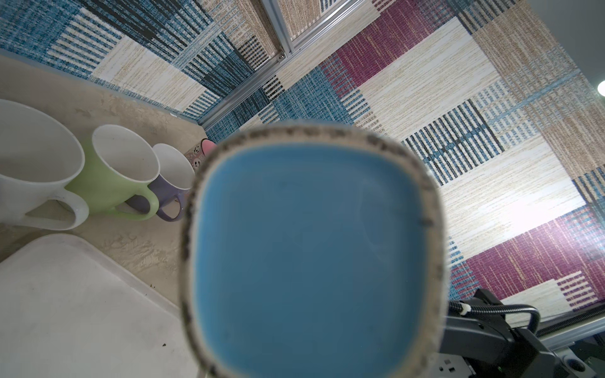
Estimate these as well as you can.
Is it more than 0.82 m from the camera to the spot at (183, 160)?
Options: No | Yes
No
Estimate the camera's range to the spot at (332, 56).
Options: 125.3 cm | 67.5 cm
67.5 cm
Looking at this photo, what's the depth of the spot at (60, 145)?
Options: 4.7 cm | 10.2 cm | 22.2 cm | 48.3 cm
22.2 cm
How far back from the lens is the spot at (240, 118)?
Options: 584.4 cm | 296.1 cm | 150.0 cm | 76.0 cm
76.0 cm
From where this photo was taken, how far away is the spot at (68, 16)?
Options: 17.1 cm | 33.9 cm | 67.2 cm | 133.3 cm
33.9 cm
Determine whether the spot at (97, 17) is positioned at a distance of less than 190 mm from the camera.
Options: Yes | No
No
